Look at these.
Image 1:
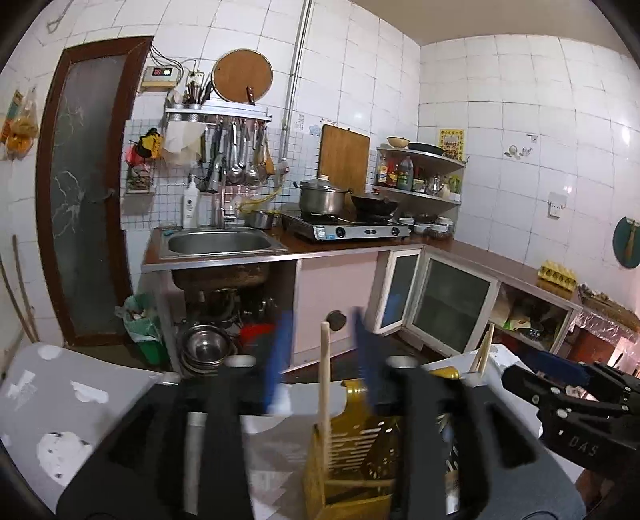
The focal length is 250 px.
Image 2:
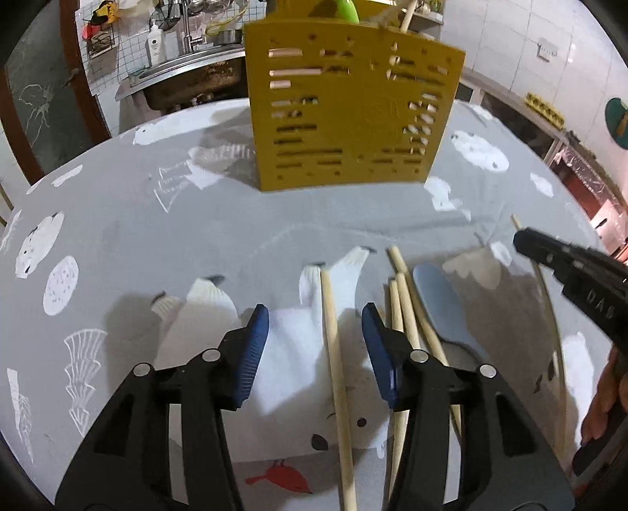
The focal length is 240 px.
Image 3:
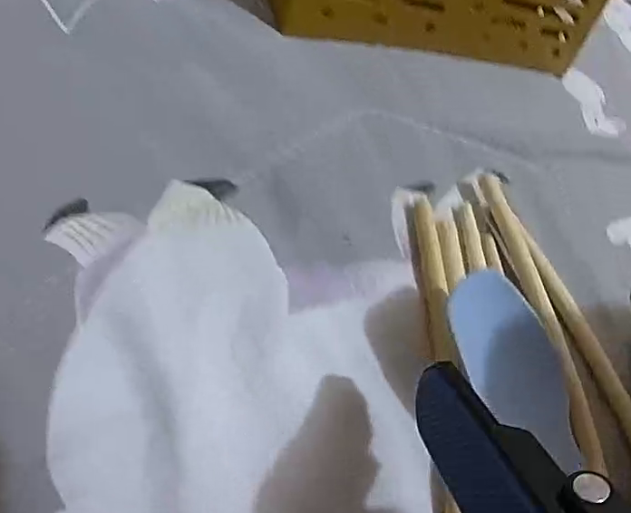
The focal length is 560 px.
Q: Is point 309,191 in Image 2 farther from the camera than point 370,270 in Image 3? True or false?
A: True
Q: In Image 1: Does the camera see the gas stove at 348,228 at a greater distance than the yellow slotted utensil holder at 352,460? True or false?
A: True
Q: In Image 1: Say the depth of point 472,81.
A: 1.430 metres
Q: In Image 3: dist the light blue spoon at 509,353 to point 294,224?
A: 0.068 metres
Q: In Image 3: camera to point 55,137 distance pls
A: 0.145 metres
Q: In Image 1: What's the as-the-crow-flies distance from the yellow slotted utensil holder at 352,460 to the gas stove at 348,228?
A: 1.085 metres
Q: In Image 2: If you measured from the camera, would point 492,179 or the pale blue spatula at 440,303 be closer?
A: The pale blue spatula at 440,303
